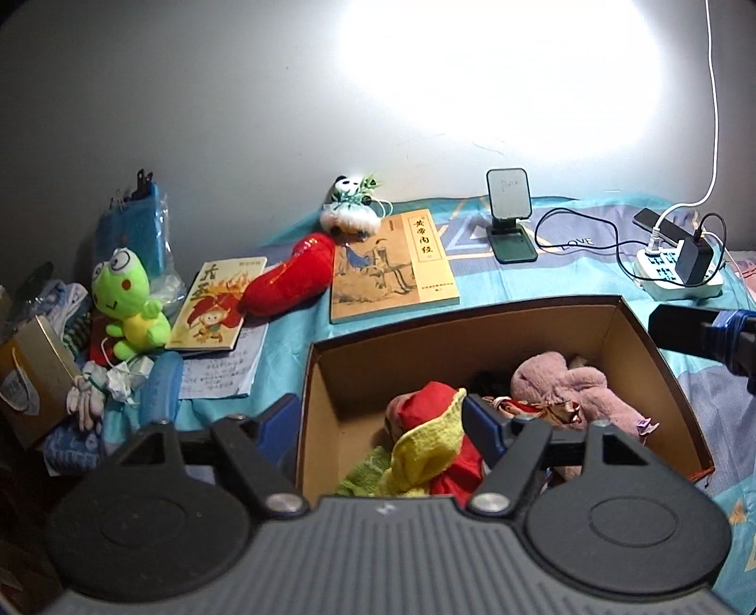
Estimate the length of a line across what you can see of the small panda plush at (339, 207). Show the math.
True span ≈ 8.4 cm
Edge pixels: (322, 207), (371, 207)
Span in the image = 371 − 322 = 49 px
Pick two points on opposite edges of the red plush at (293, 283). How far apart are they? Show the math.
True span ≈ 6.9 cm
Edge pixels: (278, 265), (307, 299)
Span in the image = √((307 − 278)² + (299 − 265)²) = 45 px
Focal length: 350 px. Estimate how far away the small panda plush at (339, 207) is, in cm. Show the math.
Distance from the camera = focal length × true span / span in the image = 350 × 8.4 / 49 = 60.0 cm
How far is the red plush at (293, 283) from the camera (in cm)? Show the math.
Distance from the camera = focal length × true span / span in the image = 350 × 6.9 / 45 = 53.7 cm
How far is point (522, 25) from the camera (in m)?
0.395
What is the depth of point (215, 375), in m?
0.467
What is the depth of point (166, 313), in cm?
54.1
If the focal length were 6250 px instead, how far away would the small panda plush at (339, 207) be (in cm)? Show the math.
Distance from the camera = focal length × true span / span in the image = 6250 × 8.4 / 49 = 1071.4 cm
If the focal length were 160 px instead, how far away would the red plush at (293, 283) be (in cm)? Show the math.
Distance from the camera = focal length × true span / span in the image = 160 × 6.9 / 45 = 24.5 cm
